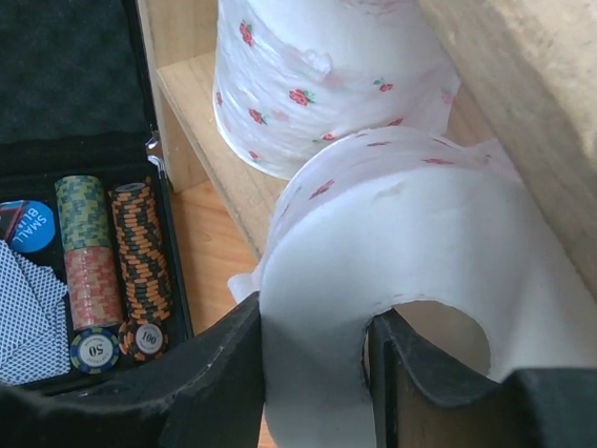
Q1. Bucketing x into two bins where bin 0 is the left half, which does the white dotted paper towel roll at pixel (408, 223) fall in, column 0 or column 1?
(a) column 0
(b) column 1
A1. b

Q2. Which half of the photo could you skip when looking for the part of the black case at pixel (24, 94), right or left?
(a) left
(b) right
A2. b

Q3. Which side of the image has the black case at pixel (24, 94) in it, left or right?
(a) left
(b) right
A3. a

